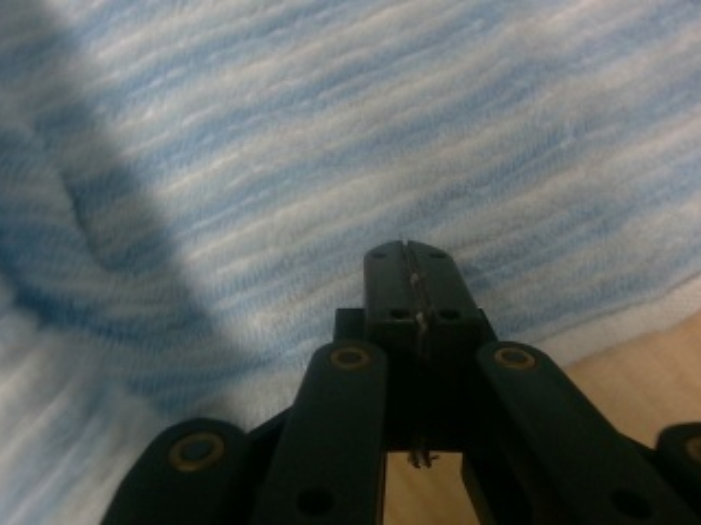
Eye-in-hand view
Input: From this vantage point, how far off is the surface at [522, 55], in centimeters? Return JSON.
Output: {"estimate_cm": 11.7}
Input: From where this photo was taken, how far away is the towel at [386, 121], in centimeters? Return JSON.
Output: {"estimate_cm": 11.7}
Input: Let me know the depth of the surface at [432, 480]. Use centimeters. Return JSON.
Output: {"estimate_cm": 9.1}
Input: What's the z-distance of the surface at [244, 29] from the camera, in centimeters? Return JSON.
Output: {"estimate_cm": 11.7}
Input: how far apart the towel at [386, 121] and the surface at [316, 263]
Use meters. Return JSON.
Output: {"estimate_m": 0.039}
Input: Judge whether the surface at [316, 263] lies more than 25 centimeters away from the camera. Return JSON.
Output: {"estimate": false}
